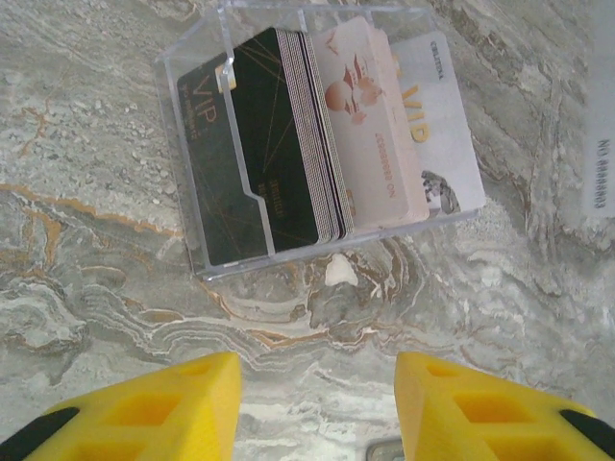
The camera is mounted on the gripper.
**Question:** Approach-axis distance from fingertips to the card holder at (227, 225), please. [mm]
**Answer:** roughly 69 millimeters

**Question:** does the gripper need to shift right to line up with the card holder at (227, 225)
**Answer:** no

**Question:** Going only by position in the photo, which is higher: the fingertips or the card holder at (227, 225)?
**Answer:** the card holder at (227, 225)

